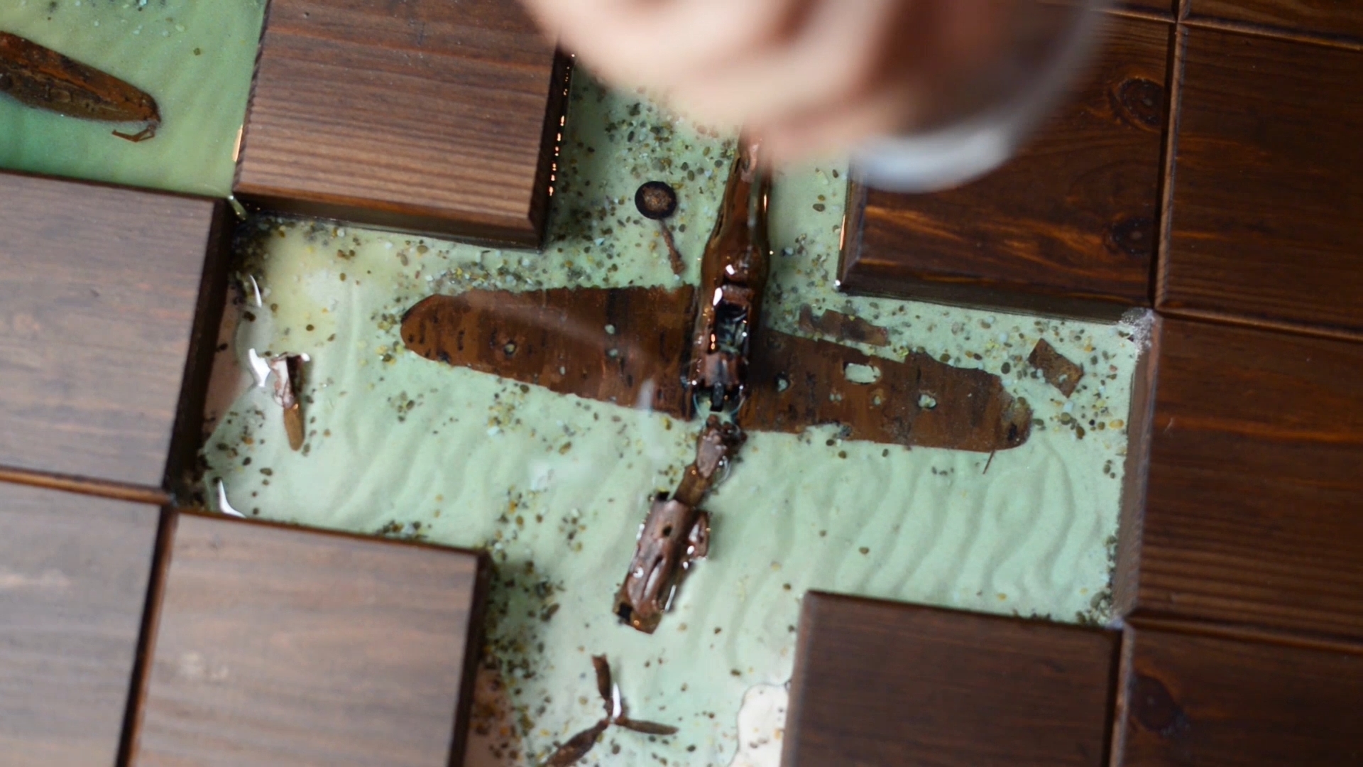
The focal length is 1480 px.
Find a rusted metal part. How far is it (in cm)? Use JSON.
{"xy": [664, 354], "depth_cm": 36.7}
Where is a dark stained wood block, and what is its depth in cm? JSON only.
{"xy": [1038, 205], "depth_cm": 36.1}
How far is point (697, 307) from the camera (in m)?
0.368
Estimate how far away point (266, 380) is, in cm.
36.4
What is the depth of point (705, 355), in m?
0.357
